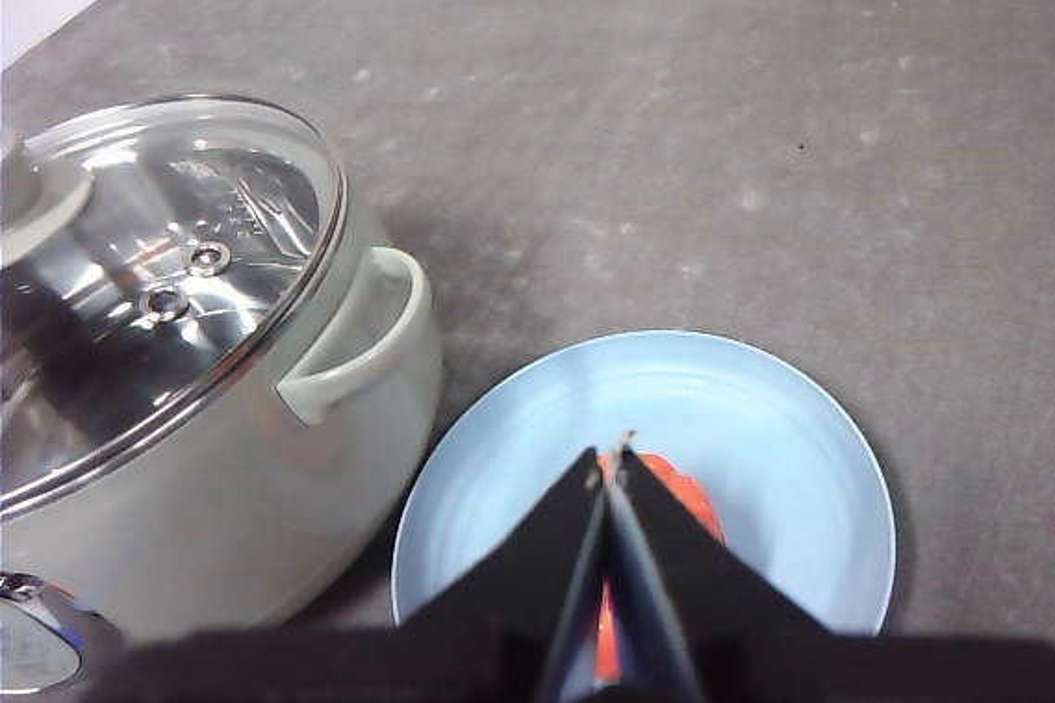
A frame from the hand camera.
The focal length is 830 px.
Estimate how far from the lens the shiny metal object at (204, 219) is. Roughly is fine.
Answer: Roughly 43 centimetres
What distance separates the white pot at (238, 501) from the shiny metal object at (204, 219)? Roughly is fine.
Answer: Roughly 19 centimetres
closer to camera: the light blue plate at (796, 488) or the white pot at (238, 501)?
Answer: The white pot
